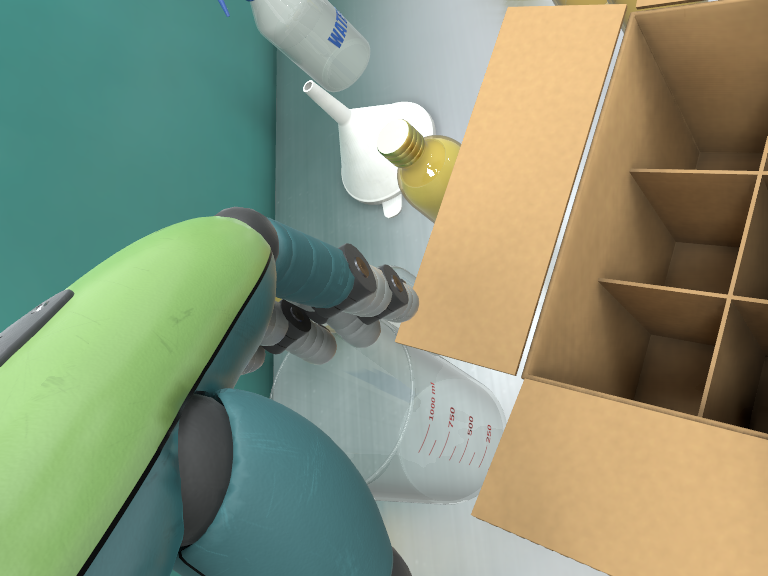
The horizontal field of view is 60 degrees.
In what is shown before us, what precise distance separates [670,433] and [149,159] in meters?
0.527

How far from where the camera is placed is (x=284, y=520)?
0.097 m

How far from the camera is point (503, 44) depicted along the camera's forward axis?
15.71 inches

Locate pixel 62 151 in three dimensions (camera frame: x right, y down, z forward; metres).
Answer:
(-0.268, -0.114, 0.557)

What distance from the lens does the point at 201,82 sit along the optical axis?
2.423 ft

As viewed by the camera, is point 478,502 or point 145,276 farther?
point 478,502

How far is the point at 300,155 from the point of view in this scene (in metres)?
0.777

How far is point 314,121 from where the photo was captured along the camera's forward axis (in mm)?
784

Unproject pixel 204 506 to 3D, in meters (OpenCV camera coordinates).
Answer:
(-0.025, 0.030, 0.093)

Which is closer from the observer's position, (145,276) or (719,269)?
(145,276)

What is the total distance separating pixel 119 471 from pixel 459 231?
30.6 centimetres

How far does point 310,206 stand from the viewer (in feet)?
2.409

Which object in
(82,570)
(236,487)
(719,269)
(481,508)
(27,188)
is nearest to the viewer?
(82,570)

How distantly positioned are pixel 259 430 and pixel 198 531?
1.6 centimetres

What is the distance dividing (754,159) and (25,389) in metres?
0.496

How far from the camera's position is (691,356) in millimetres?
443

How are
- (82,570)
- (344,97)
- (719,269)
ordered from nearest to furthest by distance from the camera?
(82,570), (719,269), (344,97)

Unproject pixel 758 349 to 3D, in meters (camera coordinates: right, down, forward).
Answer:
(0.225, 0.037, 0.401)

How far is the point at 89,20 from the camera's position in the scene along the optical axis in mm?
630

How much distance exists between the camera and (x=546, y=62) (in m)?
0.382

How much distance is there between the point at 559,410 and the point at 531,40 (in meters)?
0.217

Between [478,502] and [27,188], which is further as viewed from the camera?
[27,188]

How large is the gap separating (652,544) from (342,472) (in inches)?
8.16
